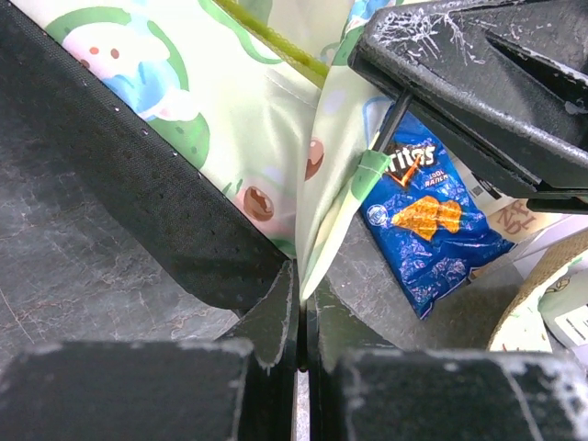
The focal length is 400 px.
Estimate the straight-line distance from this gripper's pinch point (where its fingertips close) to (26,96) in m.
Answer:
0.124

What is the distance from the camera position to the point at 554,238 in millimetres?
664

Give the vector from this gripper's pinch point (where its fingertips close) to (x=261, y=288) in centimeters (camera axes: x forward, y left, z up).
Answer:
(0.4, 1.7, -0.7)

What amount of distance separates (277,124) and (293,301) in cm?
6.9

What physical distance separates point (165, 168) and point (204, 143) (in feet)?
0.054

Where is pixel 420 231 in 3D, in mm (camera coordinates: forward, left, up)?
(523, -169, -15)

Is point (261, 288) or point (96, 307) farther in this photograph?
point (96, 307)

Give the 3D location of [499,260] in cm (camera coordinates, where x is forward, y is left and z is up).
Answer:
(68.8, -36.5, -7.1)

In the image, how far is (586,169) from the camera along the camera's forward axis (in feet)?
0.338

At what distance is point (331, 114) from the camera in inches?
4.89

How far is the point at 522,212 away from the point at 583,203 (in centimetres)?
59.1

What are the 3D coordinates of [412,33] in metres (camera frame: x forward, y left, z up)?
(0.106, -0.032, 0.051)

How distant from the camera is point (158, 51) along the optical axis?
5.75 inches

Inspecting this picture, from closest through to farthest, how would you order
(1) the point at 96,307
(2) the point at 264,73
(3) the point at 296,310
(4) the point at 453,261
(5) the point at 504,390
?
(5) the point at 504,390 → (3) the point at 296,310 → (2) the point at 264,73 → (1) the point at 96,307 → (4) the point at 453,261

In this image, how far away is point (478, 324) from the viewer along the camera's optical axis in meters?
0.574

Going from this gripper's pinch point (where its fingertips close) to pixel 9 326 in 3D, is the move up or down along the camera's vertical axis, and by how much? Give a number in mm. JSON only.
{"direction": "down", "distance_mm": 54}

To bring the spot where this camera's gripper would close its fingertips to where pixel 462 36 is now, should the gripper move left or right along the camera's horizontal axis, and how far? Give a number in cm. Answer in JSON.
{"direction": "right", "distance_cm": 4.3}

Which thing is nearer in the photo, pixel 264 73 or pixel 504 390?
pixel 504 390

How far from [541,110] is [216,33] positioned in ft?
0.372

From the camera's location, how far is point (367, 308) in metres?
0.470

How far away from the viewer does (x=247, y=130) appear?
0.146 metres

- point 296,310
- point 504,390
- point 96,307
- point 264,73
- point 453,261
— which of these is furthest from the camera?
point 453,261

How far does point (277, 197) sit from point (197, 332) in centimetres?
23.9

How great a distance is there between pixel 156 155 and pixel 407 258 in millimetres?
430

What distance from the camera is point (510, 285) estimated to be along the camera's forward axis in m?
0.688

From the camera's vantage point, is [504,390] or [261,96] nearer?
[504,390]

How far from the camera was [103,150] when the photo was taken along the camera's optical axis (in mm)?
150
